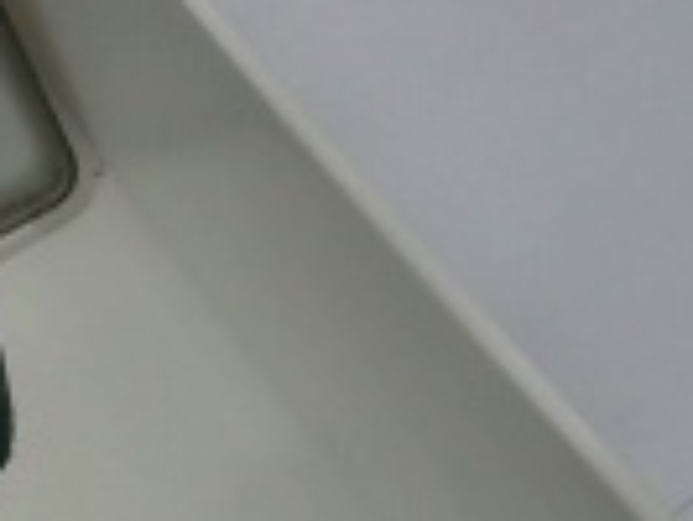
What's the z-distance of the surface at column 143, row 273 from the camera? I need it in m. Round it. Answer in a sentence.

In this image, the depth of the surface at column 143, row 273 is roughly 0.25 meters.

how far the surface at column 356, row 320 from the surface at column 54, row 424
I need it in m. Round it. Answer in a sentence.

The 3D distance between the surface at column 356, row 320 and the surface at column 54, row 424 comes to 0.09 meters.

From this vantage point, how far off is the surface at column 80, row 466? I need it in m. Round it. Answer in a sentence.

The camera's distance to the surface at column 80, row 466 comes out to 0.22 meters.

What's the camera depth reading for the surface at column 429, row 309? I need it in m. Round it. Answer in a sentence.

The depth at the surface at column 429, row 309 is 0.14 meters.

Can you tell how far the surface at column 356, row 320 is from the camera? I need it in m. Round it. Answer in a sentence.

Along the camera's viewing axis, the surface at column 356, row 320 is 0.17 meters out.

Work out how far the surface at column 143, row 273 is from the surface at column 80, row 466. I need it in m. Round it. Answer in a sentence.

The surface at column 80, row 466 lies at a distance from the surface at column 143, row 273 of about 0.04 meters.

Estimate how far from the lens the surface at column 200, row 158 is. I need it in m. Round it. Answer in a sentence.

Judging by eye, the surface at column 200, row 158 is 0.19 meters from the camera.

